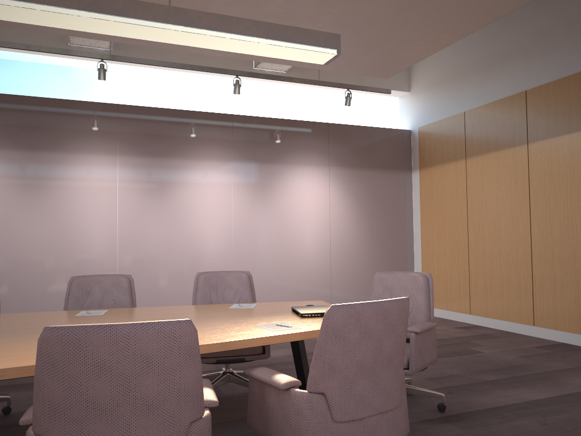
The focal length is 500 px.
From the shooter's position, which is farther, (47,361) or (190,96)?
(190,96)

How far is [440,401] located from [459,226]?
4.06 meters

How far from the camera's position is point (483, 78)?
694 centimetres

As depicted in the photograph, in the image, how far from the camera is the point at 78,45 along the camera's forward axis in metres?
6.48

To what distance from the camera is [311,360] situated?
5.07 m

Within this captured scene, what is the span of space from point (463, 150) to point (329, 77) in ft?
7.66

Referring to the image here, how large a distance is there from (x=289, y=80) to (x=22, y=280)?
4.08m

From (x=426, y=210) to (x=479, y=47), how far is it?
99.2 inches

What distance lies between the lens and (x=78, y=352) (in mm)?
1532

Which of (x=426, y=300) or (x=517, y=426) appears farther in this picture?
(x=426, y=300)

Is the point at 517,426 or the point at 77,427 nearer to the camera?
the point at 77,427

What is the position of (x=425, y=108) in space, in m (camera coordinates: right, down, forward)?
(2.17, -1.76, 8.11)

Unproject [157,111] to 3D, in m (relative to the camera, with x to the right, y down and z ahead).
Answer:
(-1.81, -1.45, 6.84)

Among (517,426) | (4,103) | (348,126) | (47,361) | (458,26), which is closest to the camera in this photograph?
(47,361)

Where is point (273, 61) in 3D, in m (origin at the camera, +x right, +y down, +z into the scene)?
(-0.18, -1.65, 5.30)

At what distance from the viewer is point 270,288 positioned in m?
7.35

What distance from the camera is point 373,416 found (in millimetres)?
2077

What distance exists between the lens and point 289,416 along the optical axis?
2061 millimetres

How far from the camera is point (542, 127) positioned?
604 centimetres

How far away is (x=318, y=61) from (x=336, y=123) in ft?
15.1

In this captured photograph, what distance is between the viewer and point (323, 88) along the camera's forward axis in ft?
27.0

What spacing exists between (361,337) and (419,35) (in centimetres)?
356

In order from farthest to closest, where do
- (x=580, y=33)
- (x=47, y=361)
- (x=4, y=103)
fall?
(x=4, y=103) → (x=580, y=33) → (x=47, y=361)
